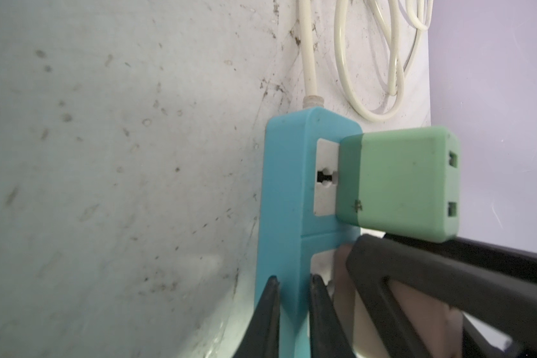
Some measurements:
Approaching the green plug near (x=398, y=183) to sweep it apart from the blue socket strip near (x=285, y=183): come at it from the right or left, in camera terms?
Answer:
left
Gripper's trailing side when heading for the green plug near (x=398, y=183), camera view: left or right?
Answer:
left
